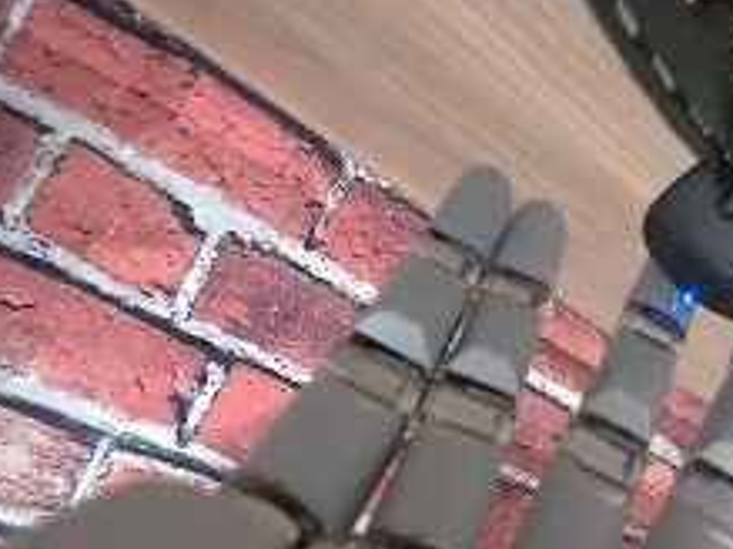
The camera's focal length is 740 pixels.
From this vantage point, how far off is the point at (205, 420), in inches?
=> 20.7 in
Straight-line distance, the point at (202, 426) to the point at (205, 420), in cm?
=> 0.5 cm
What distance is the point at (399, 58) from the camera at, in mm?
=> 402 mm
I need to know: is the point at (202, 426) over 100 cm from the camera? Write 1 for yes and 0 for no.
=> 0
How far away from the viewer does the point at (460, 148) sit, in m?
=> 0.440 m
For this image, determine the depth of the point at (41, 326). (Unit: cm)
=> 50.6 cm
